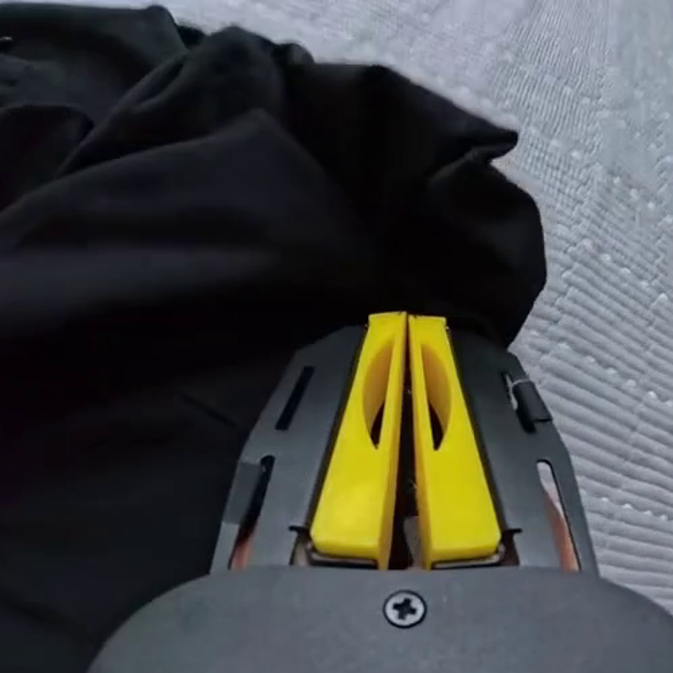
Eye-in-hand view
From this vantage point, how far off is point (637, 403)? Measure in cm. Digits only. 15.8
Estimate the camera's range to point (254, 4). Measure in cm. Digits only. 19.6
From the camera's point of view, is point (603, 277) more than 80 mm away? Yes.
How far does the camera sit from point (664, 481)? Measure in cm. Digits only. 15.0
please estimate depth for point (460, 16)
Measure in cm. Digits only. 20.8
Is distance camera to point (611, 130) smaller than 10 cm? No.
